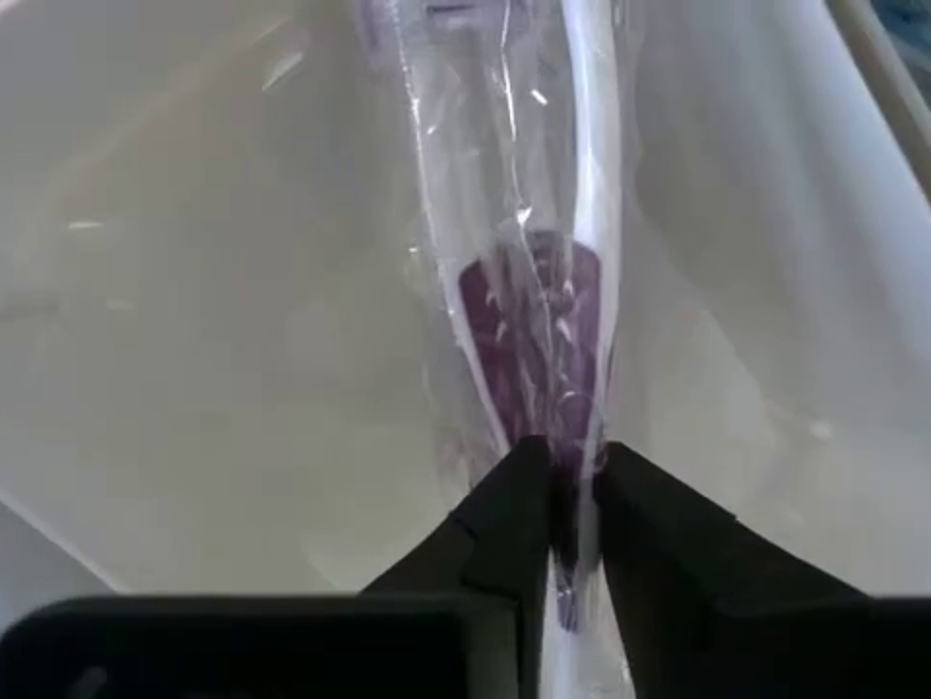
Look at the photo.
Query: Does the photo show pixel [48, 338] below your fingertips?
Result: No.
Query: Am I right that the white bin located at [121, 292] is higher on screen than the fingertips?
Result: Yes.
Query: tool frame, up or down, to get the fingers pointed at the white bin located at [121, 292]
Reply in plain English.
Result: Move the gripper up.
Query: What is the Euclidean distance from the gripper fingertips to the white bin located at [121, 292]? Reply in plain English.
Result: 10.5 cm, roughly.
